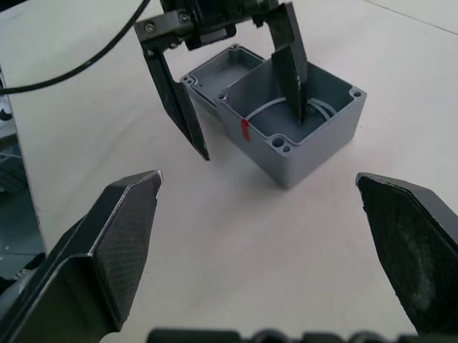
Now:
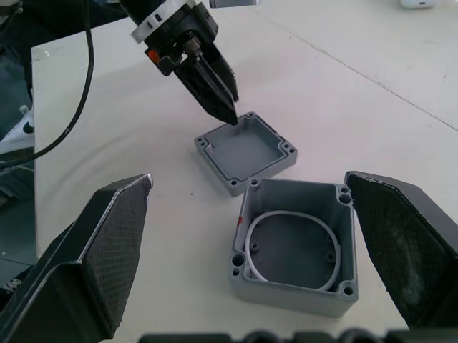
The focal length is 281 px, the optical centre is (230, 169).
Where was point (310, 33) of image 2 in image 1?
out of view
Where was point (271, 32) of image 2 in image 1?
out of view
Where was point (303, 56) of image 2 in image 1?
out of view
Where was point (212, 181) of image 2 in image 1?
hidden
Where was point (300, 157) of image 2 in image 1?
hidden
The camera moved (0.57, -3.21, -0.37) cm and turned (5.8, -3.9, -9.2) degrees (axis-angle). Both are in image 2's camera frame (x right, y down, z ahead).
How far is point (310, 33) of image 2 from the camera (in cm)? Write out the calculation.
In image 1: out of view, so can't triangulate
Estimated depth ≈ 43.2 cm
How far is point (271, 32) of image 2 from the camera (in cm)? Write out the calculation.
In image 1: out of view, so can't triangulate
Estimated depth ≈ 45.4 cm
